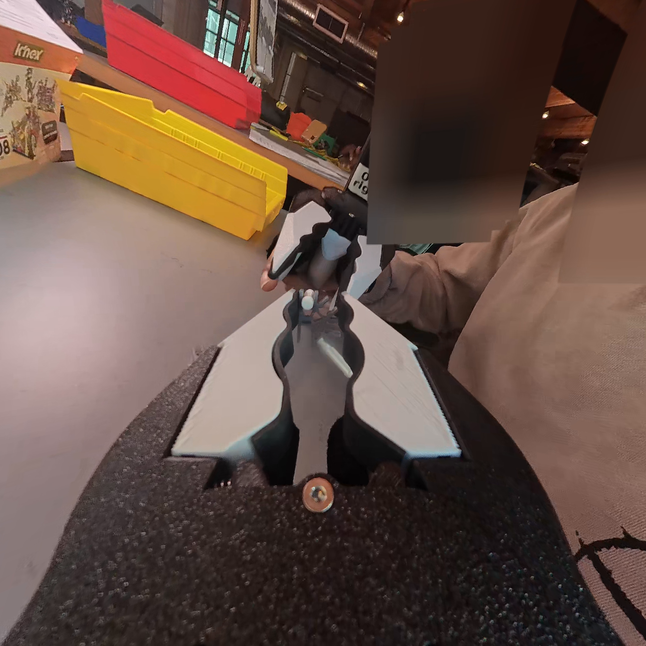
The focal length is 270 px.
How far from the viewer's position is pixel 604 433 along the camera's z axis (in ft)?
0.631

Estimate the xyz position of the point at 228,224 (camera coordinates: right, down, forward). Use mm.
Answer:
(-154, -160, 441)

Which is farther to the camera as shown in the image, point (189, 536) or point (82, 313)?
point (82, 313)

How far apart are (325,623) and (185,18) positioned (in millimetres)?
6336

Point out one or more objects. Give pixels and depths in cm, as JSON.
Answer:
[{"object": "red bin", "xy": [181, 70], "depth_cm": 56.8}, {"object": "grey table", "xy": [105, 280], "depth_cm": 25.6}, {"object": "small grey connector assembly", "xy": [309, 304], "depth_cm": 13.9}]

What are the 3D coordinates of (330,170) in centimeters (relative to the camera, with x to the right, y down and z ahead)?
(2.5, -48.6, 86.5)

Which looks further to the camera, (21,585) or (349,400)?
(21,585)

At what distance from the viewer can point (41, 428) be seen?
5.91 inches

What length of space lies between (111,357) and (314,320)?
0.688 ft

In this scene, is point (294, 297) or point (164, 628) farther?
point (294, 297)

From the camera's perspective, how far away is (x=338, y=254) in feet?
0.857

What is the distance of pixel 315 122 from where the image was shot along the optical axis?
2889 mm

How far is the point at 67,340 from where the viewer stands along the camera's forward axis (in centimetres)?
19.5

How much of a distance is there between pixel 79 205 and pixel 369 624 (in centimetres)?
46.3

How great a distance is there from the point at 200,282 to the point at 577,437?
1.236 feet

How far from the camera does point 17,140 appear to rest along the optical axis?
30.4 centimetres

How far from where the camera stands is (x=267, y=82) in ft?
3.411

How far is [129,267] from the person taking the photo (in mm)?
284
